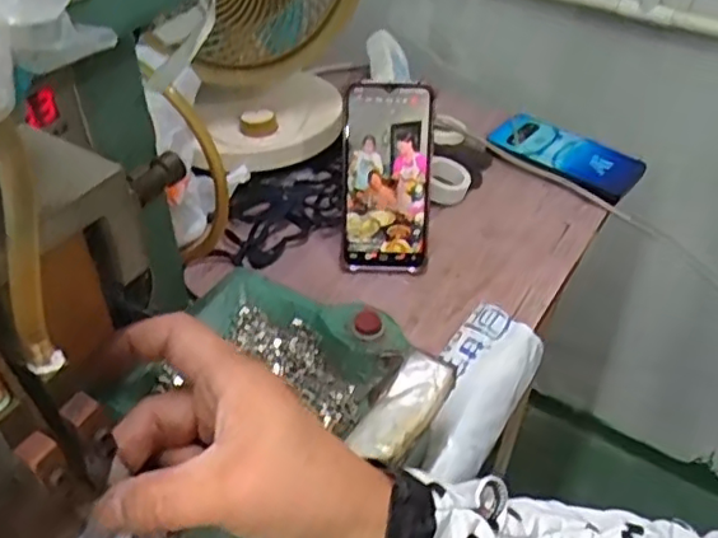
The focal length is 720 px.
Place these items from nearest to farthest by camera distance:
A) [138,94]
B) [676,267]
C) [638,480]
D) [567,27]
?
1. [138,94]
2. [567,27]
3. [676,267]
4. [638,480]

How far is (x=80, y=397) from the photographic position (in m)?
0.238

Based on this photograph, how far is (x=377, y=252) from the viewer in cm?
66.2

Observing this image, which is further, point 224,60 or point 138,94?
point 224,60

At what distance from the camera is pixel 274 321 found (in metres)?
0.541

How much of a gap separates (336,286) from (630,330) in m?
0.746

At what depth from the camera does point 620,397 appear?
1370mm

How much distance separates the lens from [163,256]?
0.495 meters

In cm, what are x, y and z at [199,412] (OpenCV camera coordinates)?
(-6.3, 5.7, 28.3)

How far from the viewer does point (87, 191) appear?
0.747 feet

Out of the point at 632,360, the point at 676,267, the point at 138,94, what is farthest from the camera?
the point at 632,360

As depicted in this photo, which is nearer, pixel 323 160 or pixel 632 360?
pixel 323 160

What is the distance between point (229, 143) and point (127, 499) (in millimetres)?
511

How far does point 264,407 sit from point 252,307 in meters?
0.281

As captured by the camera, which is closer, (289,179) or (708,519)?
(289,179)

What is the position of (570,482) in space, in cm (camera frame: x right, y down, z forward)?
(43.2, 43.6, 147.1)

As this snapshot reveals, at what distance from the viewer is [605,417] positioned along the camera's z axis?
4.653 ft

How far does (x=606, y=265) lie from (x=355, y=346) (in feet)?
2.210

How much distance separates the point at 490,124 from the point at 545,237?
0.990ft

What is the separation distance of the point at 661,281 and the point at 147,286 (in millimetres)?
866

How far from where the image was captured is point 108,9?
0.302 m

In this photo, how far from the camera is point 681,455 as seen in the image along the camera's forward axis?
1357 mm

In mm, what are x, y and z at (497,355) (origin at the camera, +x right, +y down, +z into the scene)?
(114, 71, 595)
